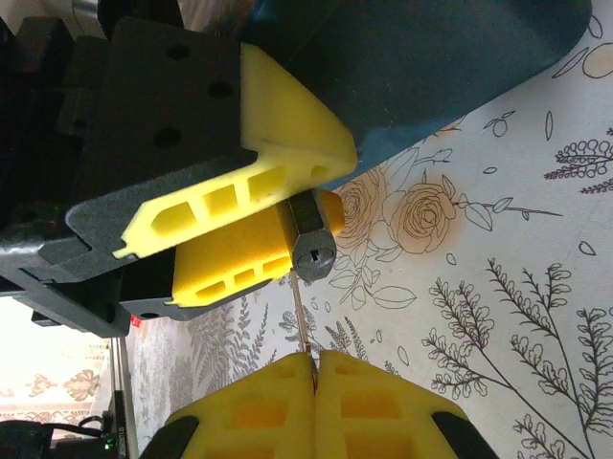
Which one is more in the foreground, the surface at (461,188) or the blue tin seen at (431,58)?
The nearer one is the blue tin seen at (431,58).
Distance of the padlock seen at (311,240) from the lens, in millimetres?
Roughly 96 mm from the viewpoint.
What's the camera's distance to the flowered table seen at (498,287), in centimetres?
About 10.5 cm.
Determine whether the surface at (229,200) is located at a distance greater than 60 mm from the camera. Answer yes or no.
yes
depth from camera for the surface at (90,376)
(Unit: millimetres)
I'd estimate 702 mm.
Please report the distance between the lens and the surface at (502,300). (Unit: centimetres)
10.3 cm from the camera.
